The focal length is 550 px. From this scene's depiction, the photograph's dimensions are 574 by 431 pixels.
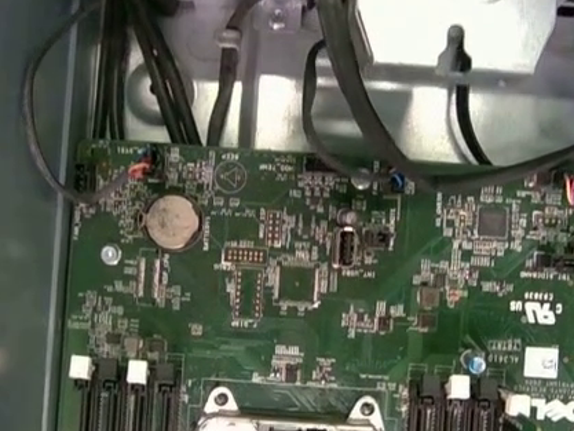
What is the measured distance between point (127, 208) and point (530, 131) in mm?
166

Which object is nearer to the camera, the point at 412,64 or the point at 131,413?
the point at 412,64

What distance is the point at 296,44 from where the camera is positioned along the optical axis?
8.94 inches

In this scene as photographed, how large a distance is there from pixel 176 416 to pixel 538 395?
140mm

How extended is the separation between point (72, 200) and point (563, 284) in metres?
0.193

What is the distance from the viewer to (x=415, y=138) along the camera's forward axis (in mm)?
227

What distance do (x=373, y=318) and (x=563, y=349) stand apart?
7.5 centimetres

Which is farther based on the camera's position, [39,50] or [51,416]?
[51,416]

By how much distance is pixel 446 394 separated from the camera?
0.197 metres

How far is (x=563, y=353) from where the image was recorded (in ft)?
0.693

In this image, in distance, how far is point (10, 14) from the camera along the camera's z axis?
0.526ft

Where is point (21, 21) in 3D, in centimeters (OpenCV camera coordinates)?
(-8.2, -6.0, 16.7)

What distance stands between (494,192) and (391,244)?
45 mm

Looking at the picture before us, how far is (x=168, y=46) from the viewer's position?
23.0 cm

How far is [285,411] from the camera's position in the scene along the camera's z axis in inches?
8.14

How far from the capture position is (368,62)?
0.443 feet

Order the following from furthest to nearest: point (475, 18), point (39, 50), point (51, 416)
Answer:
point (51, 416) → point (39, 50) → point (475, 18)

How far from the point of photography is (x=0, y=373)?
16.5 cm

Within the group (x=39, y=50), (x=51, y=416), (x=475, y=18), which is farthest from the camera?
(x=51, y=416)

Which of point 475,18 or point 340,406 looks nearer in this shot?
point 475,18

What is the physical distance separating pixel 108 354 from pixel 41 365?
0.078 feet

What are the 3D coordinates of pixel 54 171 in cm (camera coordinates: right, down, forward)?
(-8.4, -1.6, 19.5)

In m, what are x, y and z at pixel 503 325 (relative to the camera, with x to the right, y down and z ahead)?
(0.083, 0.043, 0.211)
